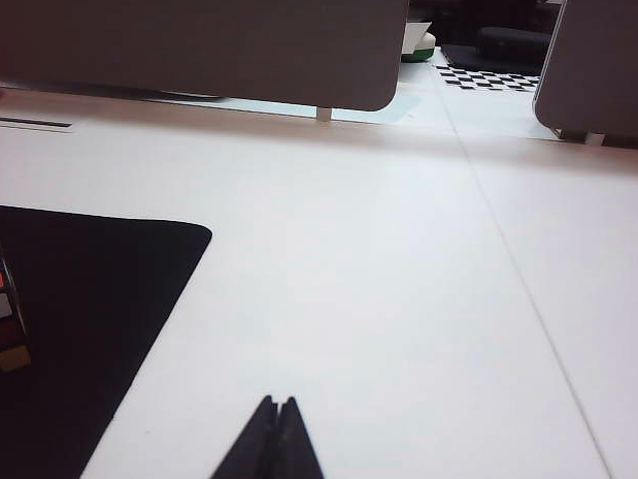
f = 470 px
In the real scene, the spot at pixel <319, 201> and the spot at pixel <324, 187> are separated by 35 millimetres, point to point.
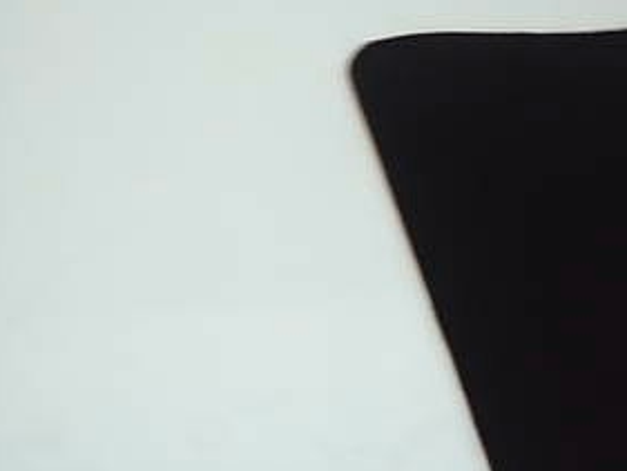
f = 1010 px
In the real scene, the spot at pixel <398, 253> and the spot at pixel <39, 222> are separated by 122 millimetres, point to point.
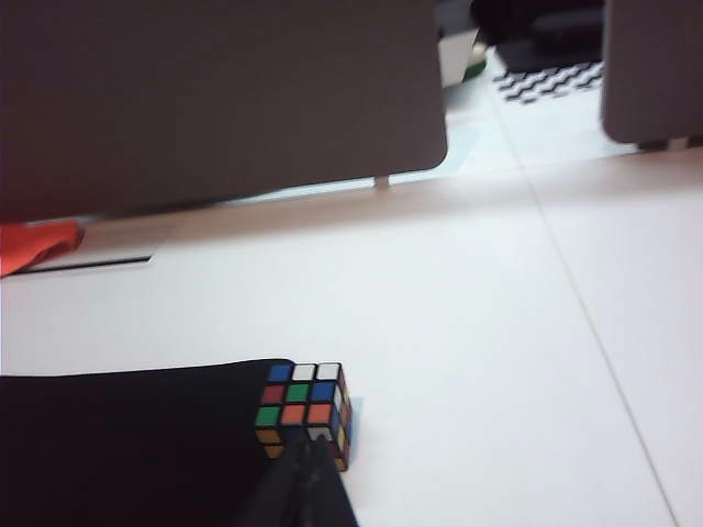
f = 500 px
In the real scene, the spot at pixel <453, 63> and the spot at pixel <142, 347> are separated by 854 millimetres, point to point.
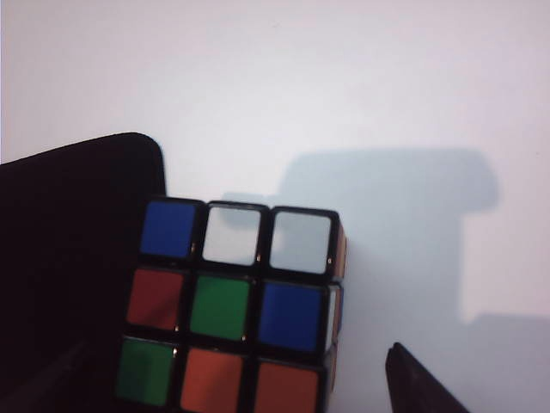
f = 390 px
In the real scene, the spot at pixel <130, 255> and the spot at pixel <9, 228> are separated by 66 millimetres, point to point.
